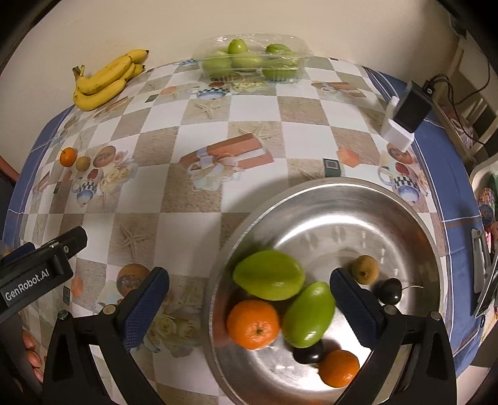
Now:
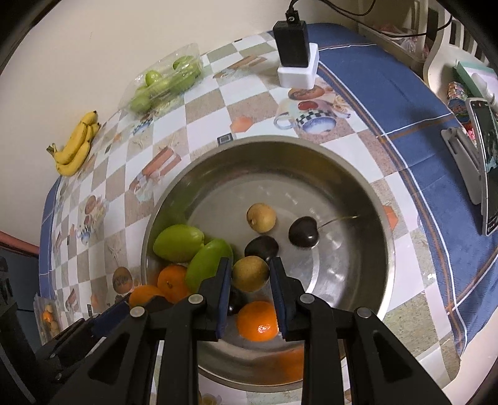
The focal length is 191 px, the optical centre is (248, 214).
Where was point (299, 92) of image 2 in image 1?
[395, 151]
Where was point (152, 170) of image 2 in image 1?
[225, 154]
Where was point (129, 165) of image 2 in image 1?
[184, 131]
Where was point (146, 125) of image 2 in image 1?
[219, 93]
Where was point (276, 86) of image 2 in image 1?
[376, 132]
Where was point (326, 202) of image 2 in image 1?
[405, 268]
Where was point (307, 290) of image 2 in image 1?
hidden
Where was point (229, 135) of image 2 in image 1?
[337, 162]
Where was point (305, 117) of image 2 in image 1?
[400, 181]
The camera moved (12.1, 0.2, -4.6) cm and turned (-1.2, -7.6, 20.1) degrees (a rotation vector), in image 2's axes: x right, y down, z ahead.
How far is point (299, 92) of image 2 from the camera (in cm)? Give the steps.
Match in image 1: (395, 151)
Lens distortion: too large to triangulate
Depth ≈ 22.1 cm
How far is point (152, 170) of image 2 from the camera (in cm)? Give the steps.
Match in image 1: (225, 154)
Lens distortion: too large to triangulate
Depth ≈ 25.3 cm
